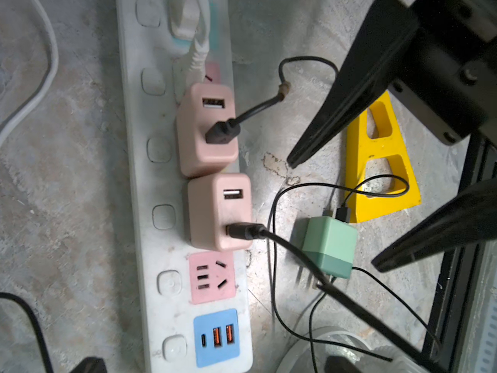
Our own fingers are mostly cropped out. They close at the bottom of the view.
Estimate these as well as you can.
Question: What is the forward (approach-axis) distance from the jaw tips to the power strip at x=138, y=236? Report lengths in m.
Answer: 0.083 m

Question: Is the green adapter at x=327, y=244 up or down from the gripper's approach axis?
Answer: down

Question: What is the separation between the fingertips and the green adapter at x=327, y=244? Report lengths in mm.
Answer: 170 mm

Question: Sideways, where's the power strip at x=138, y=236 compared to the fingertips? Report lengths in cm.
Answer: left 4.9 cm

